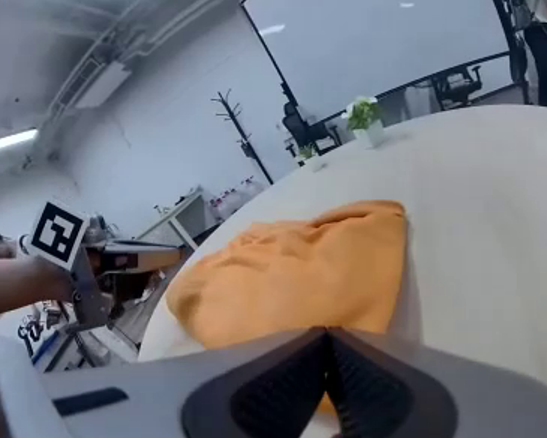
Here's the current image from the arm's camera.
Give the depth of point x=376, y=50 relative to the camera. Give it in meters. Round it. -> Approximately 0.88 m
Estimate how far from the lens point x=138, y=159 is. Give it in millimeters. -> Approximately 3718 mm
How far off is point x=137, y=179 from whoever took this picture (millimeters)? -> Approximately 3867 mm
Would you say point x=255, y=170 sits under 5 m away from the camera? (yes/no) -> Yes
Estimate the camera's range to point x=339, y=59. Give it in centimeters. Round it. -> Approximately 100 cm
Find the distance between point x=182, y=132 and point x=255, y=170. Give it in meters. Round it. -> Approximately 1.30 m
